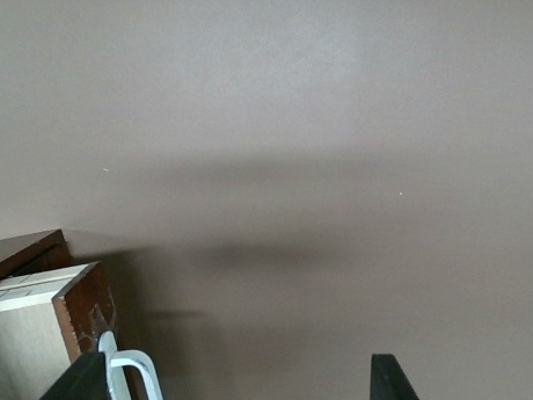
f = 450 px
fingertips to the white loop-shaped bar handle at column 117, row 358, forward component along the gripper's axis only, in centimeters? approx. 20.3 centimeters
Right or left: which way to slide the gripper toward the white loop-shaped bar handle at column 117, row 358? left
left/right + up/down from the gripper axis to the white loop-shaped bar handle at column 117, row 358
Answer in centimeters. left 11.6 centimeters, then down 12.4 centimeters
